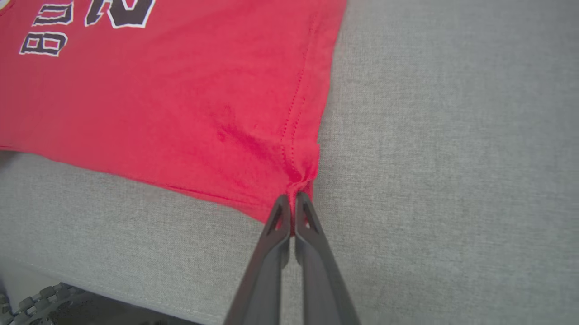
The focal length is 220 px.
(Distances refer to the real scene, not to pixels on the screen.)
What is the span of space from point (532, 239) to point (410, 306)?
0.073 meters

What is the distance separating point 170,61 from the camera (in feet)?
0.532

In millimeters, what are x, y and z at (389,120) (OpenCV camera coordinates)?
(64, -37, 140)

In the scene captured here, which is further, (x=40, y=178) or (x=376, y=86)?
(x=40, y=178)

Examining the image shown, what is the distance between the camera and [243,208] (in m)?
0.143

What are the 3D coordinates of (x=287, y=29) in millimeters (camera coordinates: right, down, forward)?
(-1, -101, 150)

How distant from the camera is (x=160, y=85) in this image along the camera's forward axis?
0.161 meters

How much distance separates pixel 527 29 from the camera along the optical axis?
0.443ft

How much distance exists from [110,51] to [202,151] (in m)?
0.122

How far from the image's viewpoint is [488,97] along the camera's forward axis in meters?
0.131

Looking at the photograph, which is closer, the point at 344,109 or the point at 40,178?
the point at 344,109

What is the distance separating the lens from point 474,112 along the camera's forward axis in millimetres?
131

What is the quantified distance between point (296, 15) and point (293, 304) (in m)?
0.188

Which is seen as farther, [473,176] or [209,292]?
[209,292]

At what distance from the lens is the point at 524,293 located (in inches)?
4.20

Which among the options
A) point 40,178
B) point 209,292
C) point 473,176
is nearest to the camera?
point 473,176

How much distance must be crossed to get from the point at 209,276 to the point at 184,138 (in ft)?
0.313

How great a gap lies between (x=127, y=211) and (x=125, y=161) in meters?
0.040

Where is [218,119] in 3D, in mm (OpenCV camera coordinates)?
(-46, -39, 148)

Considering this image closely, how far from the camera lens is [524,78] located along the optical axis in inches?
5.07

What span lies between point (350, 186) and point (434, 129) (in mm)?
61

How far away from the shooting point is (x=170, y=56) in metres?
0.163

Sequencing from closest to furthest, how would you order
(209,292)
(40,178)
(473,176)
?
(473,176) → (209,292) → (40,178)
